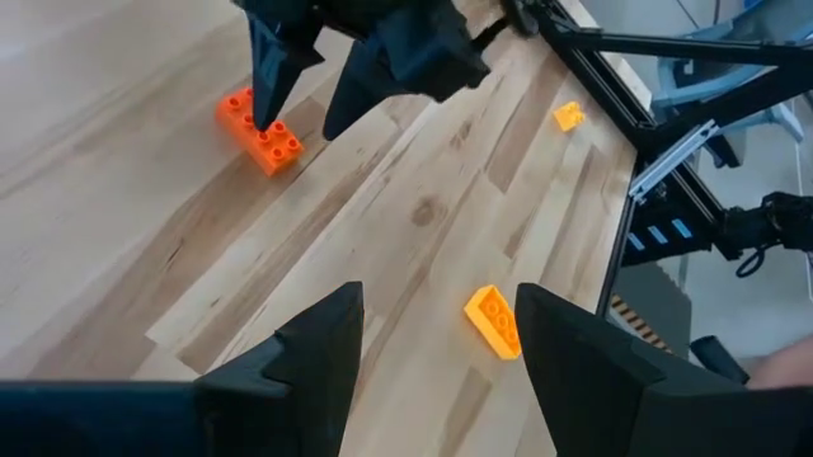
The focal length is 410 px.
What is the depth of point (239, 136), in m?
0.318
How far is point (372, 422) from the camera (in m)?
0.315
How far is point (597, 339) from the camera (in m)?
0.073
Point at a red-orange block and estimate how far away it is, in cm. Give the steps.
Location: (272, 146)
Edge pixels: (227, 96), (289, 164)
Span in pixels = sqrt((289 - 227)^2 + (164 - 96)^2) = 92 px
Real span: about 6.6 cm
Distance from the camera = focal length * real span / span in pixels = 410 * 6.6 / 92 = 29.4 cm
